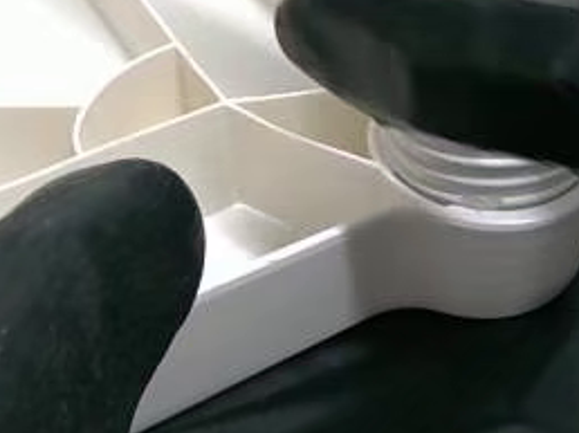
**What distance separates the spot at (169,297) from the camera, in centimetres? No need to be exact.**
Looking through the camera, the spot at (169,297) is about 9 centimetres away.

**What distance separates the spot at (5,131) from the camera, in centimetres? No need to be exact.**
Looking through the camera, the spot at (5,131) is about 22 centimetres away.

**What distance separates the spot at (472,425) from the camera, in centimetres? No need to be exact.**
Looking through the camera, the spot at (472,425) is about 19 centimetres away.

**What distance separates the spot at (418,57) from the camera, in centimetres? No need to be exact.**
Looking through the camera, the spot at (418,57) is about 15 centimetres away.

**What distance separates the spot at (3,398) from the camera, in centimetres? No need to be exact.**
Looking through the camera, the spot at (3,398) is about 6 centimetres away.

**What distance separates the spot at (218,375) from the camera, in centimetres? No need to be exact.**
Looking through the camera, the spot at (218,375) is about 20 centimetres away.

